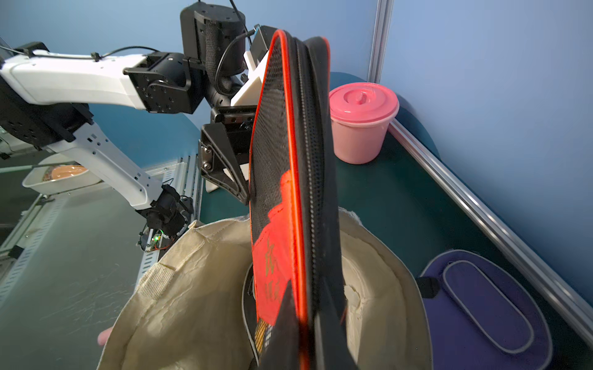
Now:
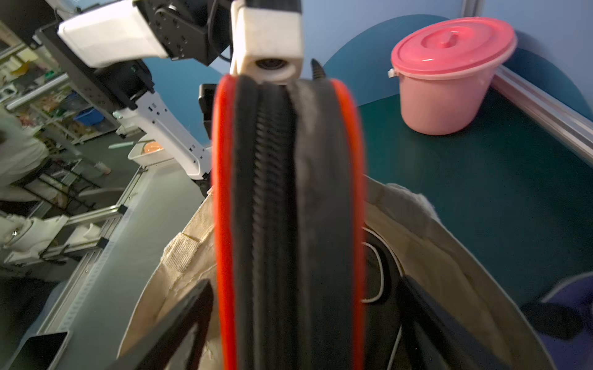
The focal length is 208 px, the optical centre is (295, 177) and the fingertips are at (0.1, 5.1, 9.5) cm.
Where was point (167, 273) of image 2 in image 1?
[140, 301]
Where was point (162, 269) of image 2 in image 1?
[136, 298]
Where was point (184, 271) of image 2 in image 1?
[158, 298]
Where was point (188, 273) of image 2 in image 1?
[161, 301]
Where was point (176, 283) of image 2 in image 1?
[149, 311]
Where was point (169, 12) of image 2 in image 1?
[160, 84]
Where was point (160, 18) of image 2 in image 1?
[151, 89]
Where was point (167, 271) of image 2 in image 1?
[141, 300]
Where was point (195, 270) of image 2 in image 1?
[168, 297]
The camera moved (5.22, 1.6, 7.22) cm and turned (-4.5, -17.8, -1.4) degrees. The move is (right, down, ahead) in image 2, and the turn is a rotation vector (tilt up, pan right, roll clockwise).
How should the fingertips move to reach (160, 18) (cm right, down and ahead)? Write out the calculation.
In image 1: (151, 89)
Lens distortion: small
Without the rotation = (151, 89) rotated by (4.5, 17.8, 1.4) degrees = (231, 81)
Shift in x = 231 − 160 = 71 px
Pixels from centre = 231 − 295 = -64 px
Depth = (focal length × move right − pixels from centre × move ahead) ÷ shift = (208 × 5.22 − (-64) × 7.22) ÷ 71 = (1085.76 − (-462.08)) ÷ 71 = 1547.84 ÷ 71 = 21.8 cm
Right of the camera ≈ -14.3 cm
Down from the camera ≈ -15.6 cm
Offset = (right, down, depth) − fingertips = (-14.3, -15.6, 21.8) − (0.1, 5.1, 9.5) = (-14.4, -20.7, 12.3) cm
If I closed now, would that point be between the fingertips? no
